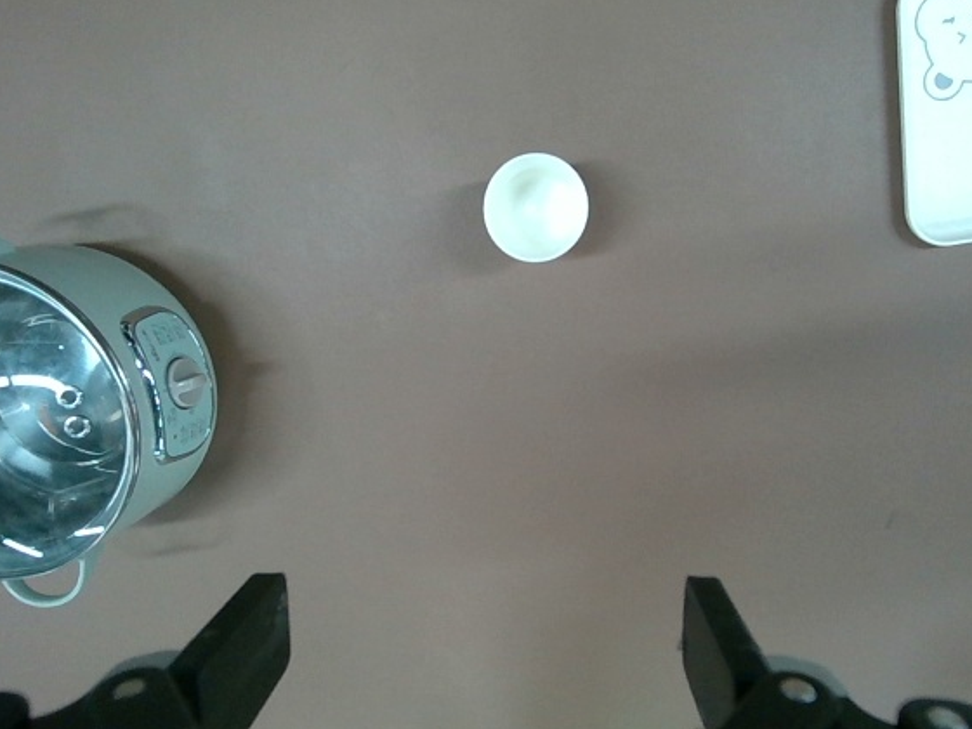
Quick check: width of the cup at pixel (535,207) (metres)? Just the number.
0.079
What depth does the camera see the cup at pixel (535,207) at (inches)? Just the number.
20.6
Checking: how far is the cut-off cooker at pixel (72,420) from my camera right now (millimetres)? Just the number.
550
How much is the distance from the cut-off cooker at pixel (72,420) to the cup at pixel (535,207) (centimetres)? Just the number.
41.9
